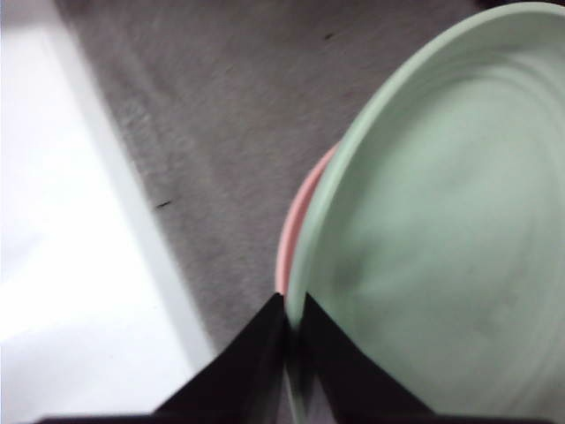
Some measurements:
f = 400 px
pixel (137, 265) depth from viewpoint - 23.2 cm.
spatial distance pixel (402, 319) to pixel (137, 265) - 15.4 cm.
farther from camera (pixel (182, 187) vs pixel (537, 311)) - Pixel (182, 187).
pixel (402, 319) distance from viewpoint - 15.3 cm.
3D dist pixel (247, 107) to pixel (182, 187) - 6.7 cm.
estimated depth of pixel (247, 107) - 25.7 cm.
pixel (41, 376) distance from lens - 21.6 cm.
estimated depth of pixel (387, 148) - 13.1 cm.
